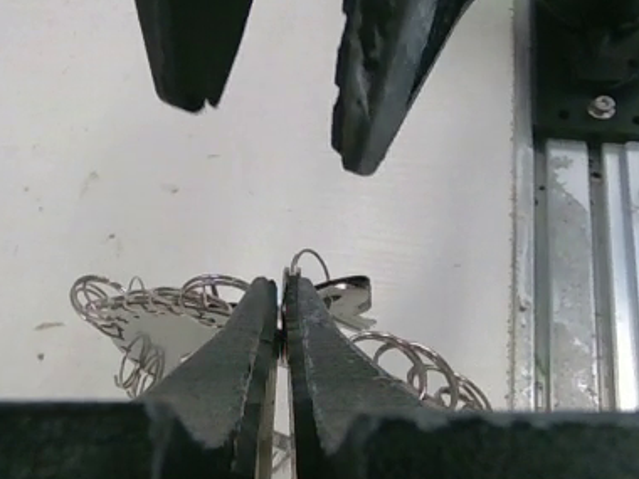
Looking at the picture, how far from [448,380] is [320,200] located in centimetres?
11.5

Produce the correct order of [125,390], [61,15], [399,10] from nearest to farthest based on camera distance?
1. [399,10]
2. [125,390]
3. [61,15]

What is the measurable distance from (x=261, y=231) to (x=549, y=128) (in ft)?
0.561

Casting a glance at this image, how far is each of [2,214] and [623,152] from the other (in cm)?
35.1

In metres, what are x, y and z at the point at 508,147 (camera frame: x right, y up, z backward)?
(0.106, 0.052, -0.374)

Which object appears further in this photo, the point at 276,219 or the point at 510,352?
the point at 276,219

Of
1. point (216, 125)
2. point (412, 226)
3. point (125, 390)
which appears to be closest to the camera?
point (125, 390)

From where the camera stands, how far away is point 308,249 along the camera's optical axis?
1.149ft

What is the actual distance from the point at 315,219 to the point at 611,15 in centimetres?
20.3

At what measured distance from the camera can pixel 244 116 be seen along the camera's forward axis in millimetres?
386

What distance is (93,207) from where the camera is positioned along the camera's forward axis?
0.365m

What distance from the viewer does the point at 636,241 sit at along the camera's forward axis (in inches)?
13.82

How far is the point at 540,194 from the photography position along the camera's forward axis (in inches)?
14.46

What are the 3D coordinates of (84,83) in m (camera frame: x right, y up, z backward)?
(-0.147, 0.098, -0.401)

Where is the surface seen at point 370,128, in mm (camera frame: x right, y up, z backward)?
(7, 15, -91)

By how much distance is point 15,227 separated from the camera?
1.184 ft

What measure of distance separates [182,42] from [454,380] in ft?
0.845

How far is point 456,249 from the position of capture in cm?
34.9

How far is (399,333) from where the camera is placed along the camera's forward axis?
0.331 m

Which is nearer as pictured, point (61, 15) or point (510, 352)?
point (510, 352)

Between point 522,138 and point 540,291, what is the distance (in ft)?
0.298

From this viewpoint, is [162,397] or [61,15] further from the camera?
[61,15]

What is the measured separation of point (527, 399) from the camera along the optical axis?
12.61 inches
